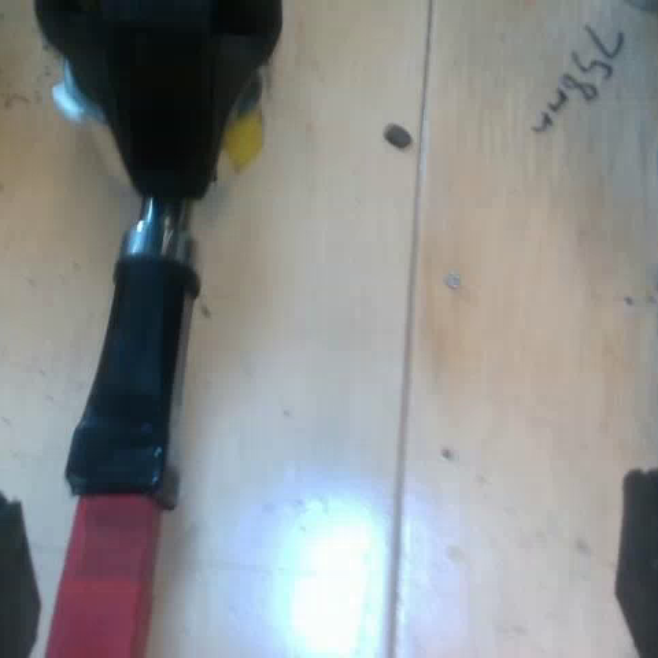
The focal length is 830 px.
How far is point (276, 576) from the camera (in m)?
0.30
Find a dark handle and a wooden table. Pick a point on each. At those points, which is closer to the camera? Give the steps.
Dark handle: pixel (141, 372), depth ~ 23.9 cm
Wooden table: pixel (531, 343), depth ~ 32.7 cm
Depths: 23.9 < 32.7
Closer: dark handle
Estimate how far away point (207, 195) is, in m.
0.35
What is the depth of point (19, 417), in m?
0.32
